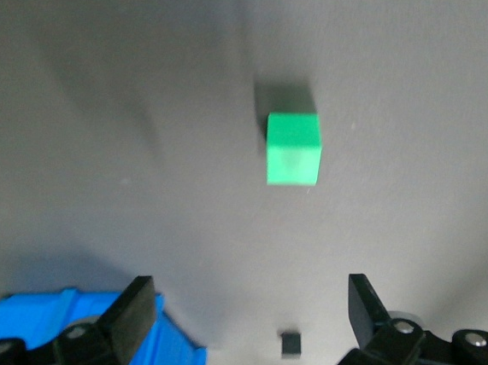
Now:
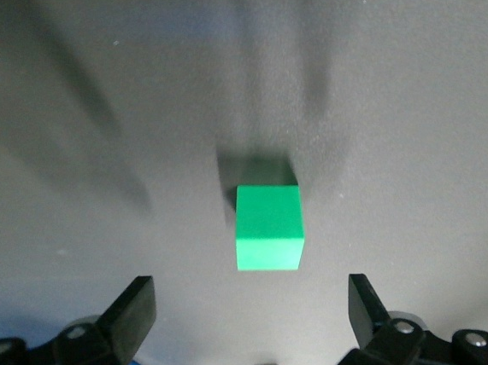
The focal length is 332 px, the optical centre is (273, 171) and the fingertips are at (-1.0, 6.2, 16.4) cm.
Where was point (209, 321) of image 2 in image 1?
[238, 269]
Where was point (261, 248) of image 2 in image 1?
[287, 155]
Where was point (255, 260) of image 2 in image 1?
[281, 172]
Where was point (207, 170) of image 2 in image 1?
[245, 97]
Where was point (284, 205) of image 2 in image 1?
[305, 126]
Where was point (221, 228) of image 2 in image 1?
[254, 156]
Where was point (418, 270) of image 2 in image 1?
[425, 213]
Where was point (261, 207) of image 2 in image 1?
[287, 127]
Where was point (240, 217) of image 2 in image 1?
[270, 136]
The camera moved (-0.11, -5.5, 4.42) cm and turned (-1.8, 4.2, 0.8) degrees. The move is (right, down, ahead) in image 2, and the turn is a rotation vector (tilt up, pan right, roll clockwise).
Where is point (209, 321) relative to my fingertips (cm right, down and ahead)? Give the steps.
In image 1: (238, 269)
Lens distortion: small
Corrected for the turn = (238, 269) rotated by (1.8, -4.2, -0.8) degrees = (215, 259)
Disparity in y = 259 − 321 = -62 px
Pixels from centre = 259 − 171 = 88 px
Depth = (focal length × move down − pixels from centre × move ahead) ÷ disparity = (332 × (-5.5) − 88 × 4.42) ÷ (-62) = (-1826 − 388.96) ÷ (-62) = -2214.96 ÷ (-62) = 35.7 cm
Right of the camera ≈ -6.9 cm
Down from the camera ≈ 16.4 cm
From the fingertips = (right, down, depth) − fingertips = (-6.9, 16.4, 35.7) − (-1.0, 6.2, 16.4) = (-5.9, 10.2, 19.3) cm
Would the fingertips close on that exact spot? no
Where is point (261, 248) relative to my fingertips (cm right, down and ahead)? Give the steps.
In image 1: (287, 155)
Lens distortion: small
Corrected for the turn = (287, 155) rotated by (1.8, -4.2, -0.8) degrees = (262, 145)
Disparity in y = 145 − 248 = -103 px
Pixels from centre = 145 − 171 = -26 px
Depth = (focal length × move down − pixels from centre × move ahead) ÷ disparity = (332 × (-5.5) − (-26) × 4.42) ÷ (-103) = (-1826 − (-114.92)) ÷ (-103) = -1711.08 ÷ (-103) = 16.6 cm
Right of the camera = (x − centre x) × depth ÷ focal length = (261 − 273) × 16.6 ÷ 332 = -0.6 cm
Down from the camera = (y − centre y) × depth ÷ focal length = (248 − 171) × 16.6 ÷ 332 = 3.9 cm
From the fingertips = (right, down, depth) − fingertips = (-0.6, 3.9, 16.6) − (-1.0, 6.2, 16.4) = (0.4, -2.3, 0.2) cm
Would the fingertips close on that exact spot? no
